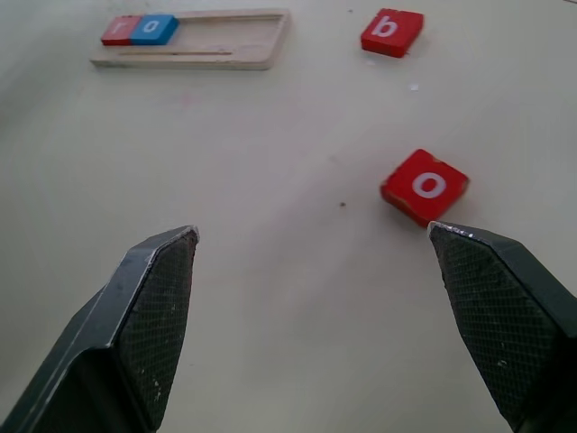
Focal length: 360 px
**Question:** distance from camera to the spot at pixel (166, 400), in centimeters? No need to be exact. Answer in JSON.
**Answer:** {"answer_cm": 7}

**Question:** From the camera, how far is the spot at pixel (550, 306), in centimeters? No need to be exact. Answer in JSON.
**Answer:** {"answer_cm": 6}

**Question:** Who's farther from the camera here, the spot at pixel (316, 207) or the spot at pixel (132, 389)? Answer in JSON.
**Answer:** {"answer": "spot at pixel (316, 207)"}

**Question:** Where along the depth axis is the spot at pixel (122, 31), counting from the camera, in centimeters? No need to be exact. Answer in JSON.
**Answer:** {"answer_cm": 32}

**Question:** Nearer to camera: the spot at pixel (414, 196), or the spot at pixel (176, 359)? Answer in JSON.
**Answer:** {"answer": "spot at pixel (176, 359)"}

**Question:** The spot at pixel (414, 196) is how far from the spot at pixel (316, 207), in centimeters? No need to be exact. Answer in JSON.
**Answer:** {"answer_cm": 5}

